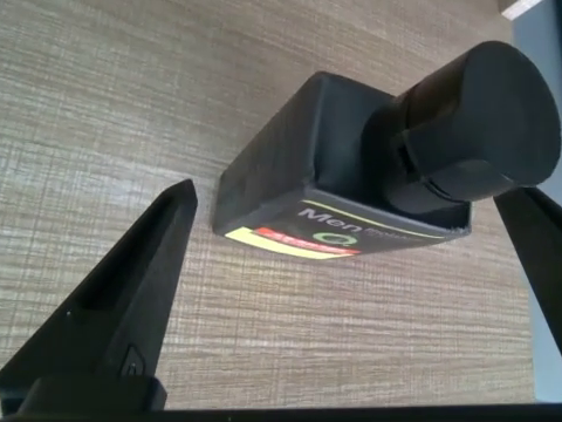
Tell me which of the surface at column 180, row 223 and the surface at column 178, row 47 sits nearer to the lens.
the surface at column 180, row 223
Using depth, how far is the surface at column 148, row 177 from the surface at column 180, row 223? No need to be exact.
3 inches
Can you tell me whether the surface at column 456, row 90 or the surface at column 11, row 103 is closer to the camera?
the surface at column 456, row 90
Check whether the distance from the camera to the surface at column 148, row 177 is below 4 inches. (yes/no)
no
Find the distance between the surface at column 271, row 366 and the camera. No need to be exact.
7 inches
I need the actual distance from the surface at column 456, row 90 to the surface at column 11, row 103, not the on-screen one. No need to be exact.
7 inches
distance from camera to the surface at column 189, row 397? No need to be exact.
6 inches
